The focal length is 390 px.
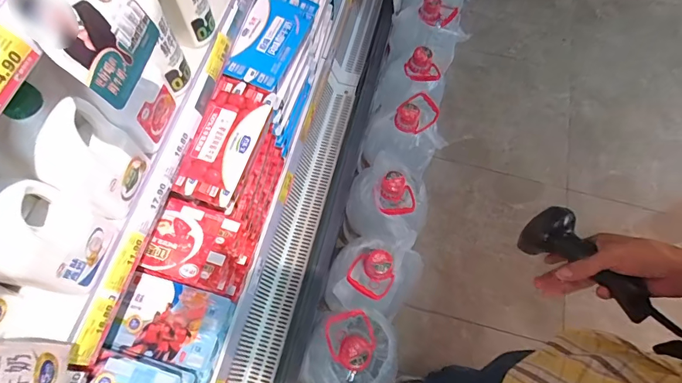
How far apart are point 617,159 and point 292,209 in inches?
50.25

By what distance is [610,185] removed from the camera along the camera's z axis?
147.2 cm

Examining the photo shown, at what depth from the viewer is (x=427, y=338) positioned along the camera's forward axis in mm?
1313

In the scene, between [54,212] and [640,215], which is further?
[640,215]

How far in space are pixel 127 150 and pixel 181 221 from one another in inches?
6.44

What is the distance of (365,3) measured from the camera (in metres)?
1.35

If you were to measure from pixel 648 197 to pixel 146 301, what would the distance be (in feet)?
5.52

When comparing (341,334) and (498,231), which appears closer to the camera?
(341,334)

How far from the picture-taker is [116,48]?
390mm

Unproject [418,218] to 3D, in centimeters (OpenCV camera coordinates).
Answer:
(22.0, 7.6, 112.5)

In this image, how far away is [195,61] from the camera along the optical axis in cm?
88.0

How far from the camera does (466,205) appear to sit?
1.49 m

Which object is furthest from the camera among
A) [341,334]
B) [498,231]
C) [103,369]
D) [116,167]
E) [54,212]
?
[498,231]

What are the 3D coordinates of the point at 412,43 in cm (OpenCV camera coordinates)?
(28.6, -59.2, 156.9)

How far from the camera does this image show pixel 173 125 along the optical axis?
0.65m

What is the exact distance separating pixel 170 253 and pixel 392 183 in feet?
1.98

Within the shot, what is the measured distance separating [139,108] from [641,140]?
177.7cm

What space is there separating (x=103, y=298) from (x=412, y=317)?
99.0 cm

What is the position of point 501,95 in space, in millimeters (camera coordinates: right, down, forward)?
(696, -419, 1710)

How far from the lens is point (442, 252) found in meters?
1.41

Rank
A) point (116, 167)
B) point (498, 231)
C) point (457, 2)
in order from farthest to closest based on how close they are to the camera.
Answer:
point (457, 2)
point (498, 231)
point (116, 167)

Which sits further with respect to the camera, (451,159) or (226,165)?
(451,159)

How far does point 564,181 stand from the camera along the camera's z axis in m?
1.51
